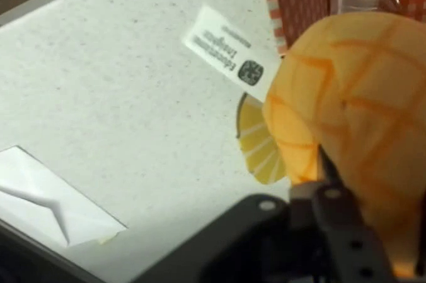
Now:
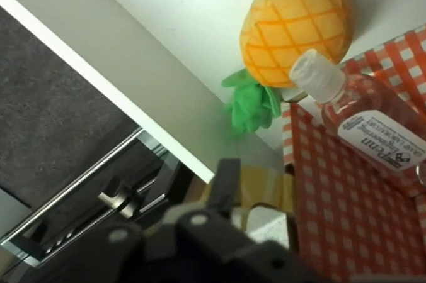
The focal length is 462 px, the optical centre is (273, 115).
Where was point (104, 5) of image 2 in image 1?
out of view
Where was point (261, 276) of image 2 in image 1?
on the gripper
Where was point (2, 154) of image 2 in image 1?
out of view
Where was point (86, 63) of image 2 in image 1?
out of view
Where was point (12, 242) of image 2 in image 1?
out of view
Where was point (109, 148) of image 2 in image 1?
out of view
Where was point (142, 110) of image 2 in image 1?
out of view
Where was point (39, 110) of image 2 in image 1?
out of view
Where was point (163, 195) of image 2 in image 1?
out of view
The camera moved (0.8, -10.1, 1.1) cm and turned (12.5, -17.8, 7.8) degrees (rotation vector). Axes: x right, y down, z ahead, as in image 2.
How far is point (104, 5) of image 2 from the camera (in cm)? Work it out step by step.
Match in image 1: out of view, so can't triangulate
Estimated depth ≈ 39.4 cm
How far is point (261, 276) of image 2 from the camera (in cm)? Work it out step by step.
Match in image 1: it moves with the camera, so can't triangulate
Estimated depth ≈ 8.8 cm
